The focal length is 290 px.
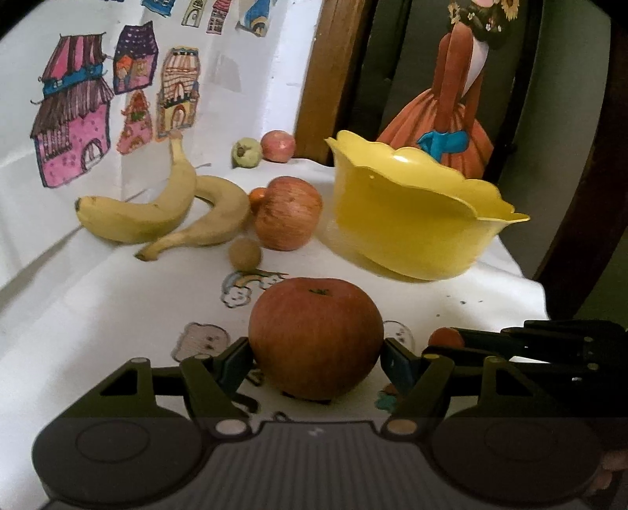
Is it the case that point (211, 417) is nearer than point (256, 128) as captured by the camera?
Yes

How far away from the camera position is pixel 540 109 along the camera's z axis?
0.955 meters

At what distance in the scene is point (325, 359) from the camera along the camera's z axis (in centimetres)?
12.3

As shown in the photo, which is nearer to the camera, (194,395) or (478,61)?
(194,395)

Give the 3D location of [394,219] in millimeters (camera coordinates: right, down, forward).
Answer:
(61, -40, 218)

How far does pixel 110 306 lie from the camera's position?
0.167 m

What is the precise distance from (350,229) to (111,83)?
0.245 meters

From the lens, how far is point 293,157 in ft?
1.817

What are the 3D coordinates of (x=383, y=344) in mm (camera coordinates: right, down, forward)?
(34, 36, 140)

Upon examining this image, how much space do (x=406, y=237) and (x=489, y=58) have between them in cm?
103.2

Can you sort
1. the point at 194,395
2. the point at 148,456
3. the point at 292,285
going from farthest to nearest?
the point at 292,285, the point at 194,395, the point at 148,456

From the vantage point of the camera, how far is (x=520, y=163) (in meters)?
1.158

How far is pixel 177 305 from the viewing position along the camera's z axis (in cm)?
18.7

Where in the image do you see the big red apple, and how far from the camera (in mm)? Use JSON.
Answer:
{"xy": [316, 337], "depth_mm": 123}

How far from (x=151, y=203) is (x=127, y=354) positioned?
141 mm

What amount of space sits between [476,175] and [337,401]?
1178 millimetres

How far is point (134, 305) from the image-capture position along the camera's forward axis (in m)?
0.174

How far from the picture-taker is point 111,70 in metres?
0.140

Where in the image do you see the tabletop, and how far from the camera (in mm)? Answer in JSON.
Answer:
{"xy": [98, 314], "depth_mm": 158}
